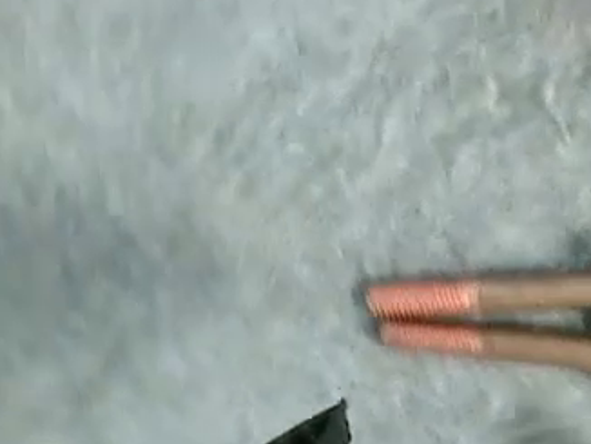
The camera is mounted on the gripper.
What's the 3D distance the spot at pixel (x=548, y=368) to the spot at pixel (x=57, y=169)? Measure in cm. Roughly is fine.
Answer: ~15 cm
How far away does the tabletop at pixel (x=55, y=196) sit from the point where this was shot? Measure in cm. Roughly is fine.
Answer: ~24 cm
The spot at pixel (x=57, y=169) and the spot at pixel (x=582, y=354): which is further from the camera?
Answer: the spot at pixel (x=57, y=169)
